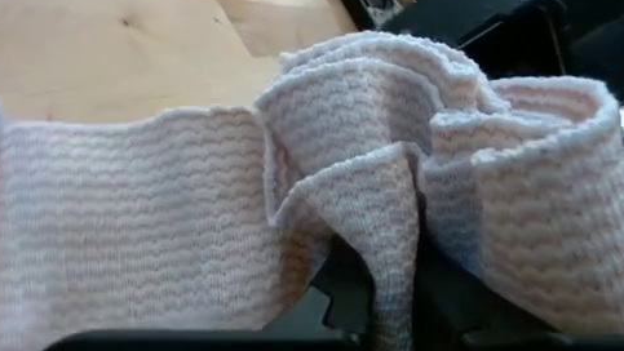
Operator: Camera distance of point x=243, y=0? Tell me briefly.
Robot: The camera sees point x=243, y=0 at a depth of 0.346 m.
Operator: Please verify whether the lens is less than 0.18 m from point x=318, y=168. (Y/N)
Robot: Y
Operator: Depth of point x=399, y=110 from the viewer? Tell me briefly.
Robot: Point x=399, y=110 appears at a camera distance of 0.090 m.
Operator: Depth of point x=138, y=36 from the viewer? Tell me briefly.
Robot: Point x=138, y=36 appears at a camera distance of 0.231 m.
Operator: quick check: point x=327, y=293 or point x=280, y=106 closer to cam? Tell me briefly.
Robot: Depth-wise, of point x=327, y=293 and point x=280, y=106, the nearer is point x=327, y=293.
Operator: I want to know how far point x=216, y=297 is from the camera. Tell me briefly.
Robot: The camera sees point x=216, y=297 at a depth of 0.099 m.
